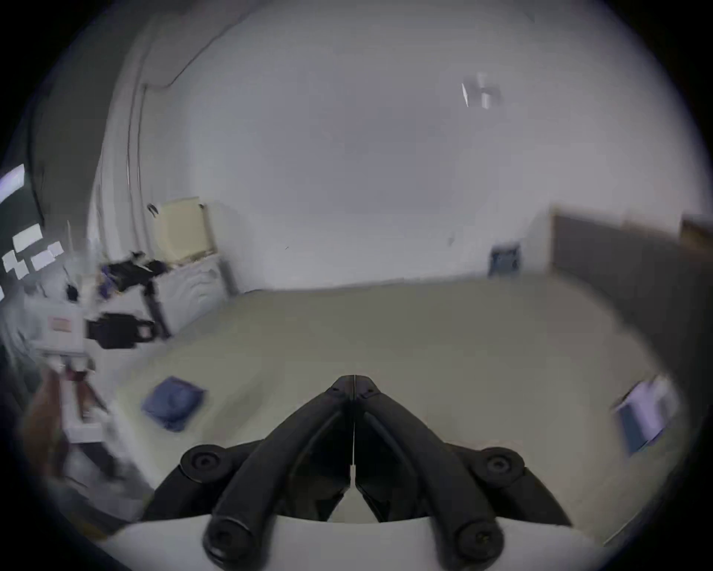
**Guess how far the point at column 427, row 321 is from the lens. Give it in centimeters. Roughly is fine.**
Depth: 77 centimeters.

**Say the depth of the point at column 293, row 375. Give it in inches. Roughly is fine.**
I'd say 22 inches.

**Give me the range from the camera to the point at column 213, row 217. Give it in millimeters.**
About 1350 millimeters from the camera.

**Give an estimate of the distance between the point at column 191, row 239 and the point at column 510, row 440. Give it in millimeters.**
Just about 1958 millimeters.

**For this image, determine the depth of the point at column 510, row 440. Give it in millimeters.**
Depth: 259 millimeters.

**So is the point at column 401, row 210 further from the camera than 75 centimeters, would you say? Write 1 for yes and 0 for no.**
1

